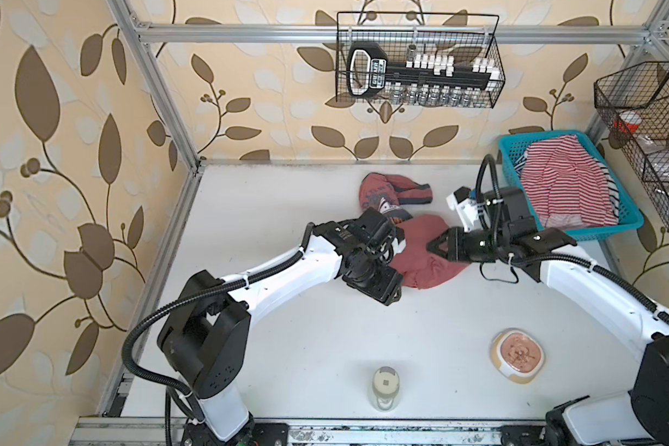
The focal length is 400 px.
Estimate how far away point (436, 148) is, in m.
1.228
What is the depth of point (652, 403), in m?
0.450
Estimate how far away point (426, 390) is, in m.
0.827
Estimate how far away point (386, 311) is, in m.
0.929
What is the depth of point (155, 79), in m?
1.017
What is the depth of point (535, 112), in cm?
112.2
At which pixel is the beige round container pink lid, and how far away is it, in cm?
(518, 355), 84.0 cm
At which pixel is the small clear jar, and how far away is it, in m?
(385, 390), 0.725 m
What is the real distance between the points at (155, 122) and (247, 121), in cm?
23.8
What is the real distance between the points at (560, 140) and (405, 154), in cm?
44.5
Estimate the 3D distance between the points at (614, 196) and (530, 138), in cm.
26.6
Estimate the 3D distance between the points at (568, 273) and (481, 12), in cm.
63.6
